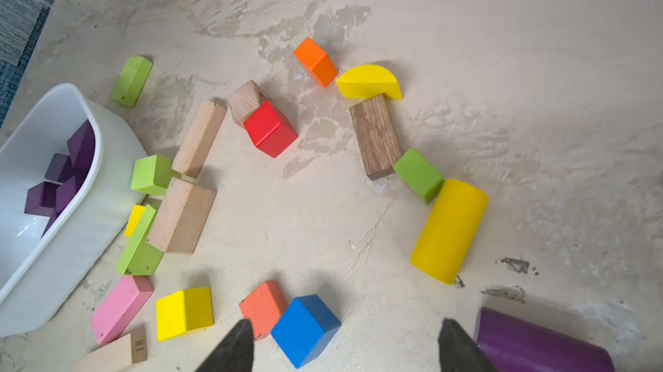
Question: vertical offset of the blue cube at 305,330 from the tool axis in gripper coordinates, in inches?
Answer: 3.3 inches down.

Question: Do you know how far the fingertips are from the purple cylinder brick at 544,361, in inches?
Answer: 4.8 inches.

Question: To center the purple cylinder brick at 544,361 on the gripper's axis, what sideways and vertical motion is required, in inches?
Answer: 3.9 inches right and 2.3 inches down.

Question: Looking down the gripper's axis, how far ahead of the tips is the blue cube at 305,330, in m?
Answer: 0.069 meters.

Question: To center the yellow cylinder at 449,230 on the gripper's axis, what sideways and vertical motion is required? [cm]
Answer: 6.2 centimeters right and 2.2 centimeters down.

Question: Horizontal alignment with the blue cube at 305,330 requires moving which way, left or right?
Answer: Left.

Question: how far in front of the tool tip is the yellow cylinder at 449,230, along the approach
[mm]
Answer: 86 millimeters.

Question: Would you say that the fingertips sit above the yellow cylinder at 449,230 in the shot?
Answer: No.

